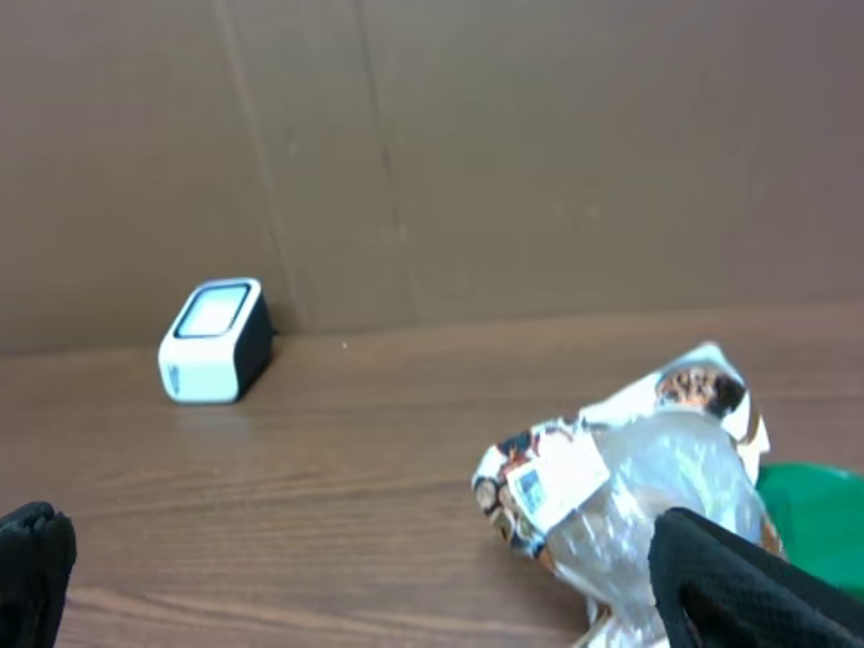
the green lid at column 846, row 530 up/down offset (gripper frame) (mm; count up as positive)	-94
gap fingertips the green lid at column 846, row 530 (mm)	227
